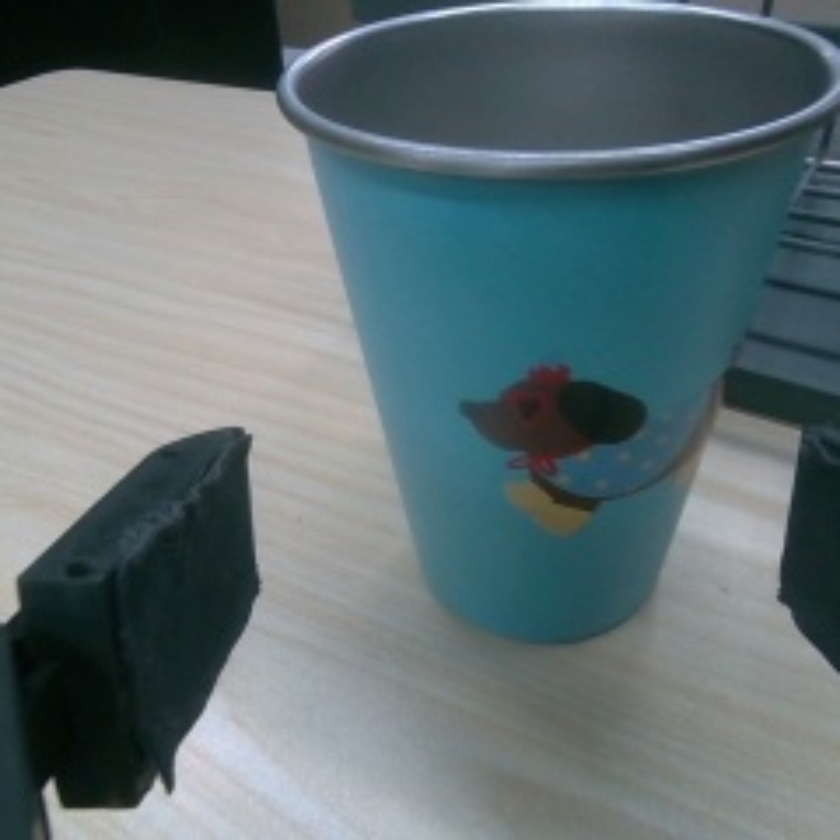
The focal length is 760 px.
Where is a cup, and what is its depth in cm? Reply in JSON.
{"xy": [572, 365], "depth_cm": 11.3}
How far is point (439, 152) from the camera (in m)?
0.09
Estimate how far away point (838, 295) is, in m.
0.23
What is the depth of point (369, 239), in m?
0.11
